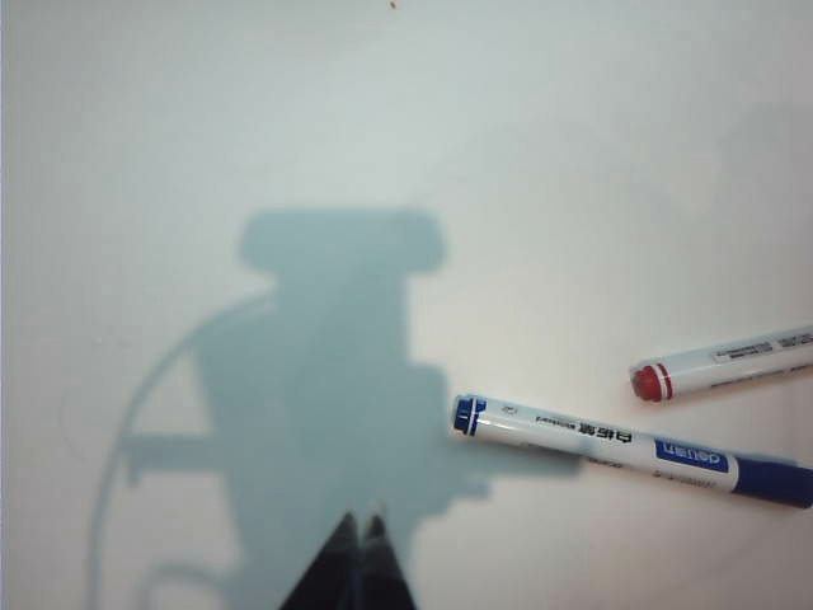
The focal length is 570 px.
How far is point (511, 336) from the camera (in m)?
0.249
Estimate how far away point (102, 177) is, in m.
0.261
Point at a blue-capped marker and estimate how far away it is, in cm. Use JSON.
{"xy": [484, 418], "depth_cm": 23.3}
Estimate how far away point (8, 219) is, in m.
0.262
